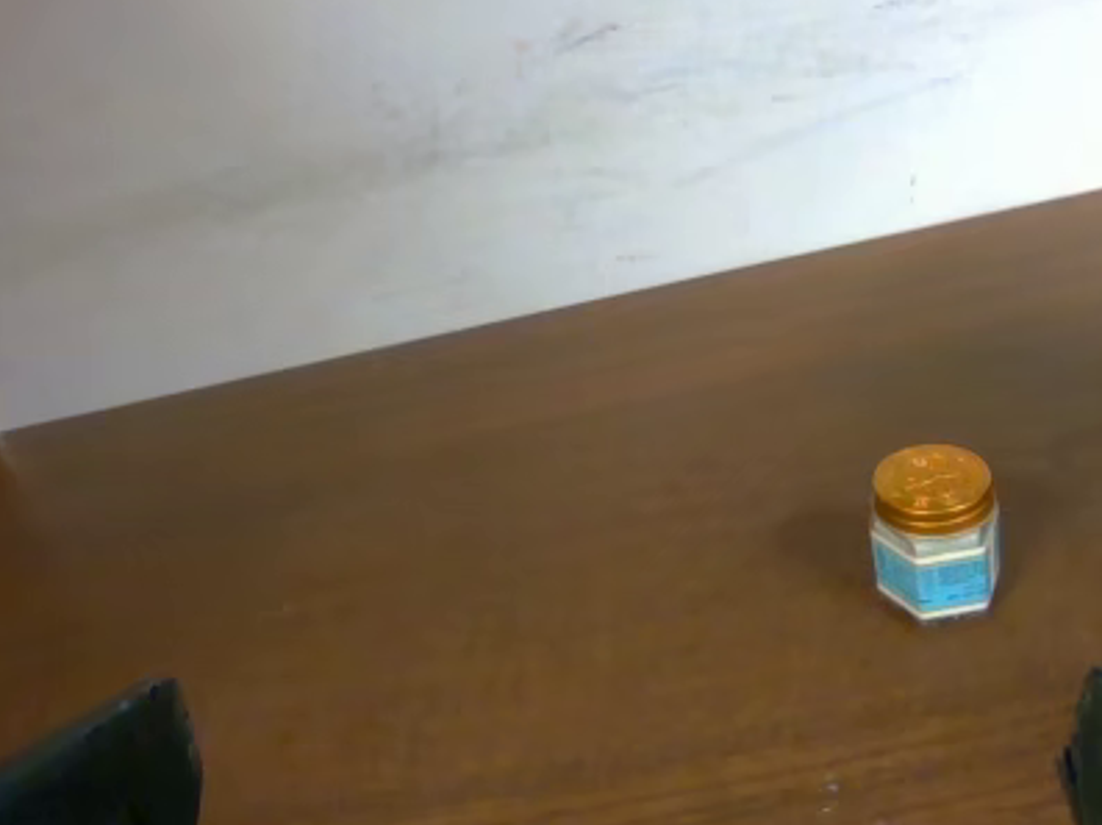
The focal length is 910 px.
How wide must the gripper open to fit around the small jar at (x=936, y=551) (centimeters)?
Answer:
Maybe 4.1 centimeters.
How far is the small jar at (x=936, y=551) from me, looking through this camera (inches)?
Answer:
The camera is 11.8 inches from the small jar at (x=936, y=551).
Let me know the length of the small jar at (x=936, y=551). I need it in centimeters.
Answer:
My estimate is 6.0 centimeters.
